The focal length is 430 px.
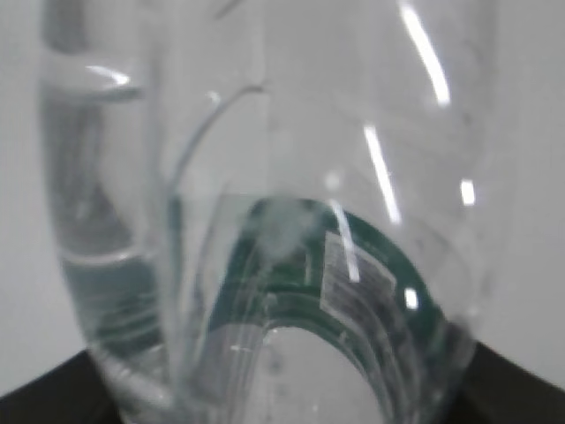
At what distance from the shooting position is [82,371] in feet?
0.238

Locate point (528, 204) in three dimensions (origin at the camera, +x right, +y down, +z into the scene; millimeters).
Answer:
(161, 6, 288)

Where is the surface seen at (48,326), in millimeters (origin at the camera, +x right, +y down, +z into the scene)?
(-162, 90, 301)

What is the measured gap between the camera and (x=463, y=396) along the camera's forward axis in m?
0.065

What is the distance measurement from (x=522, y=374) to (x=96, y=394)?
0.068 meters

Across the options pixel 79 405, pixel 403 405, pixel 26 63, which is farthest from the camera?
pixel 26 63

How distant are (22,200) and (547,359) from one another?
344 mm

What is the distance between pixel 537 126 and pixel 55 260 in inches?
13.50

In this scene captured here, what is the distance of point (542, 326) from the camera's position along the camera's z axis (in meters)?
0.280

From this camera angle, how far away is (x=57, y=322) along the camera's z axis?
312mm

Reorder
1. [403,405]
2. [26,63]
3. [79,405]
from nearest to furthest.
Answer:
[79,405]
[403,405]
[26,63]

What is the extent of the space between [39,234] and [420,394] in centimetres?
27.6

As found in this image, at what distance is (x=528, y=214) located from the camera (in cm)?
28.8

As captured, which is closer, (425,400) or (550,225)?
(425,400)

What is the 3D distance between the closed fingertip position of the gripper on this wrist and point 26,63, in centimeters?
23.7

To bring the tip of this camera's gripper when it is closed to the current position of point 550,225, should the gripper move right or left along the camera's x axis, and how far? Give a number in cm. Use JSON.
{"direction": "right", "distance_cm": 17.4}

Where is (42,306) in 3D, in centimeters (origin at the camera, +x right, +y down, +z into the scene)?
(-16.2, 7.4, 29.3)

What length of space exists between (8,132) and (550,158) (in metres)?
0.337

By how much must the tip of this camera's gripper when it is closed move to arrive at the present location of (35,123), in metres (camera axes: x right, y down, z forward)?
(-0.155, -0.071, 0.154)

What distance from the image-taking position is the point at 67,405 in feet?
0.205

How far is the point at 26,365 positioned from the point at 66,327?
0.048 m

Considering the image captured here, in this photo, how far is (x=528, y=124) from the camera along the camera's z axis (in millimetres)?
297

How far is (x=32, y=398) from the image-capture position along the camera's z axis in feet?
0.210

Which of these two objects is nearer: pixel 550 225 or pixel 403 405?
pixel 403 405

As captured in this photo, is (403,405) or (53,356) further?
(53,356)

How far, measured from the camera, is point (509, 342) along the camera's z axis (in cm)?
28.1

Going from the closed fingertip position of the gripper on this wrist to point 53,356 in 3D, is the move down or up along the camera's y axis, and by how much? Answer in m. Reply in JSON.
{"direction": "down", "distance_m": 0.088}
